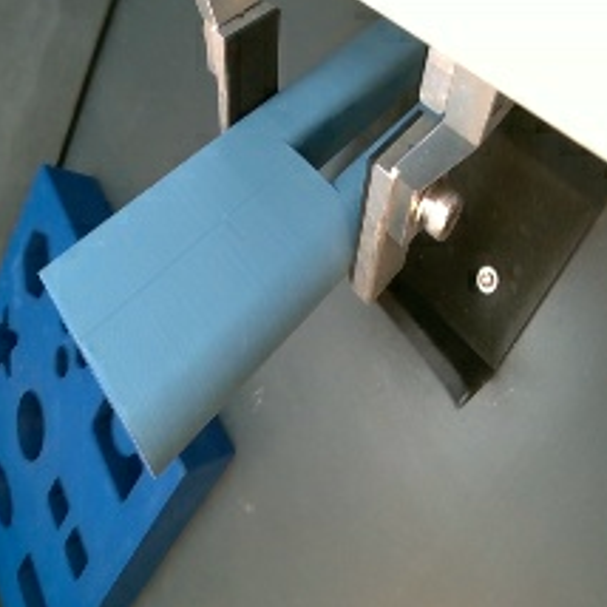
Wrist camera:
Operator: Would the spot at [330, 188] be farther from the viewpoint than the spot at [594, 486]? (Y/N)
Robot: N.
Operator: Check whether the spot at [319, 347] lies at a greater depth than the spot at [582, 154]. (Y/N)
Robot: Y.
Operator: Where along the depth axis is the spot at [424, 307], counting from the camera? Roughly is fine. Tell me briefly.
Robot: Close to 22 centimeters.
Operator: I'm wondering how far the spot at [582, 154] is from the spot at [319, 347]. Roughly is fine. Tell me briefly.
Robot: Approximately 15 centimeters.
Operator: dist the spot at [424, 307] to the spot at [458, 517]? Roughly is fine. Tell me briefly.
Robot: The distance is about 8 centimeters.
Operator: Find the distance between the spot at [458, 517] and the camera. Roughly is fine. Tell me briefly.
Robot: I'd estimate 23 centimeters.
